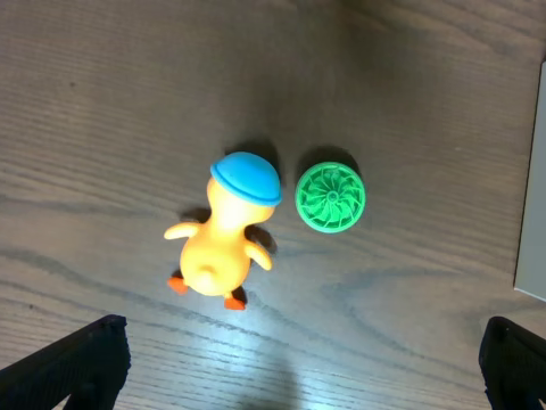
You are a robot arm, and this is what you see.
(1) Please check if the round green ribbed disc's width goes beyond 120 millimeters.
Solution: no
